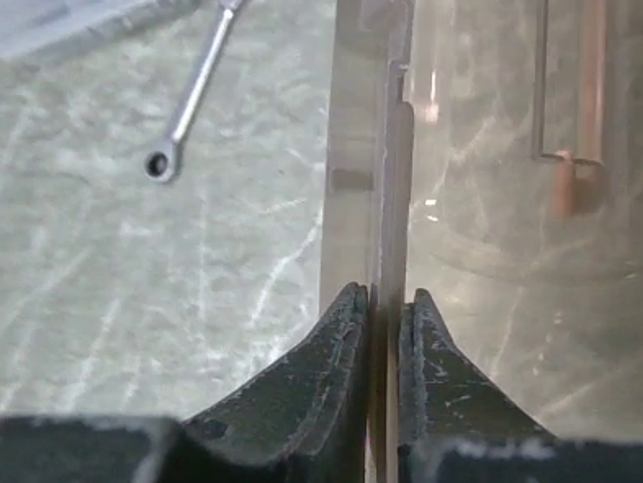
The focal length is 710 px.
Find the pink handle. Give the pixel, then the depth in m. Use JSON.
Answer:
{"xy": [594, 66], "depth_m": 0.324}

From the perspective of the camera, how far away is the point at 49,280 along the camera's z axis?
0.487 metres

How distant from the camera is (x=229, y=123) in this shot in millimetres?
443

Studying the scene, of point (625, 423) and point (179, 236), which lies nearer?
point (625, 423)

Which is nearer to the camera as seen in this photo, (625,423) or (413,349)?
(413,349)

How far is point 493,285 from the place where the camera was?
0.361 m

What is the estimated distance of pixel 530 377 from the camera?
0.356 m

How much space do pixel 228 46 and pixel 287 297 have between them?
0.526 ft

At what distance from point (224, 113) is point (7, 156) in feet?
0.544

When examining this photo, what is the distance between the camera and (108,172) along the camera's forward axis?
0.475 m

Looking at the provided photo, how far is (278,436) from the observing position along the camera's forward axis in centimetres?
7.6

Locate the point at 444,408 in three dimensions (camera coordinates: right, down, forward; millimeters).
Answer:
(15, 20, 83)

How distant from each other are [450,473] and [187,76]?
449mm

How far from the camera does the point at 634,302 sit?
0.336 m

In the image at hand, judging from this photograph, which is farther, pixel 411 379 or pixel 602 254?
pixel 602 254

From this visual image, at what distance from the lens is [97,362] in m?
0.469

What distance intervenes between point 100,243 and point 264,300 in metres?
0.121

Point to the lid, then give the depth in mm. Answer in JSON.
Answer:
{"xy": [548, 99], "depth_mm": 331}

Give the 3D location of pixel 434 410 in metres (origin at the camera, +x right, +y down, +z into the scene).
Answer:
(0.014, 0.020, 0.083)
